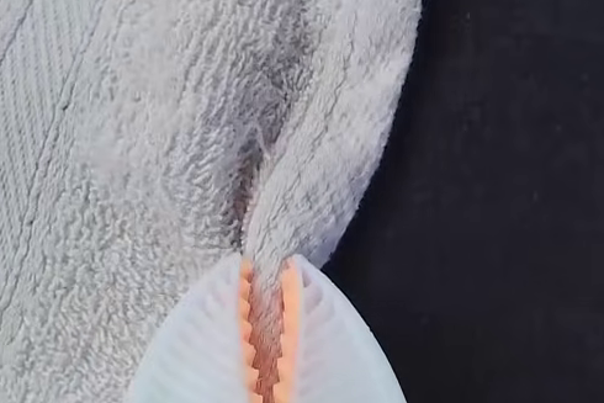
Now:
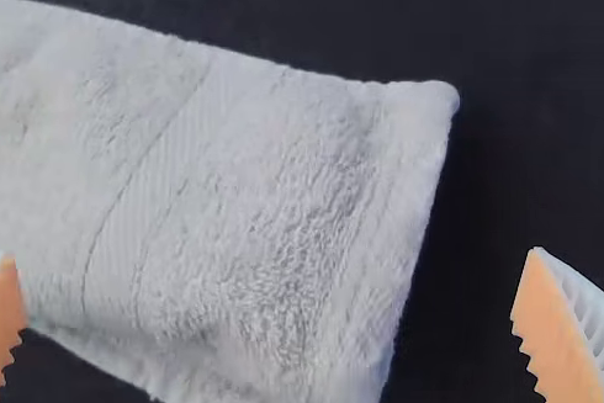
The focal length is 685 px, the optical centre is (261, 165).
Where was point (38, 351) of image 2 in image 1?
out of view
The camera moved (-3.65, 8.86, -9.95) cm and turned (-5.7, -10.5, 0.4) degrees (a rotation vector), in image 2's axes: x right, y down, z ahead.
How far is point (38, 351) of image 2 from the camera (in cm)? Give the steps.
Same point in image 1: out of view, so can't triangulate
Depth ≈ 22.0 cm
